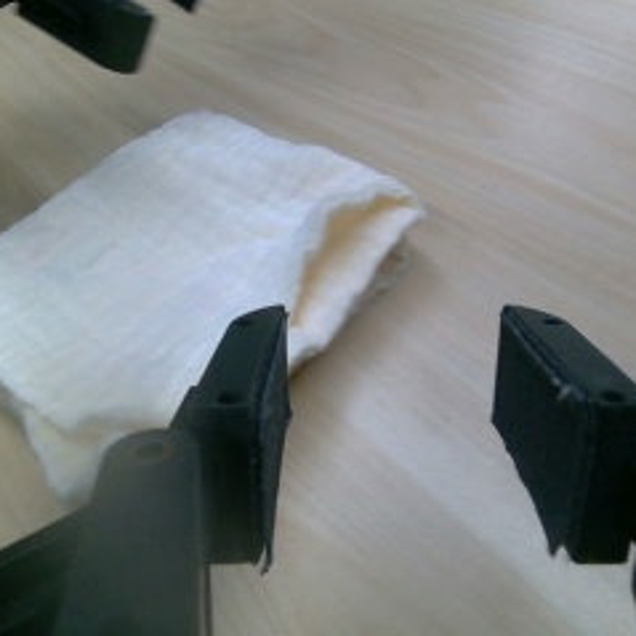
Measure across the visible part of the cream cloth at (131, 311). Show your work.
Real size ≈ 14.3 cm
Opposite edges: (4, 401), (346, 161)
Apparent size = √((346 - 4)² + (401 - 161)²) = 418 px
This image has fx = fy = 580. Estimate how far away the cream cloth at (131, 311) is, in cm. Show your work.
Depth = focal length × real size / apparent size = 580 × 14.3 / 418 = 19.8 cm
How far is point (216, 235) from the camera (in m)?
0.213
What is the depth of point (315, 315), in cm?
18.6
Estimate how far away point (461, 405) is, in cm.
17.3
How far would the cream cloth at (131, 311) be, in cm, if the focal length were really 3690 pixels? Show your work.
Depth = focal length × real size / apparent size = 3690 × 14.3 / 418 = 126.2 cm
